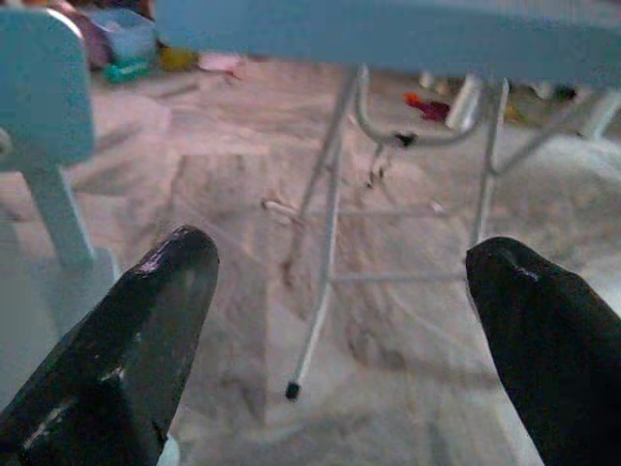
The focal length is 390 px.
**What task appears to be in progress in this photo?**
The specific task is not clear, but the open gripper is positioned near furniture and is not holding anything visible.

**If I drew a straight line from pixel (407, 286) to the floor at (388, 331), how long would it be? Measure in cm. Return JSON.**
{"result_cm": 15.2}

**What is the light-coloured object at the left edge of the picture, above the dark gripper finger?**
It appears to be part of a pale plastic chair.

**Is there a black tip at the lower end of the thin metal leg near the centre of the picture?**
Yes, the lower end of that metal leg has a black tip.

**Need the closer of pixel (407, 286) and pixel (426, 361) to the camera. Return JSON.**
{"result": "pixel (426, 361)"}

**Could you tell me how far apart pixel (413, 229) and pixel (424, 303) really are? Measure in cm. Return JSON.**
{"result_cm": 27.4}

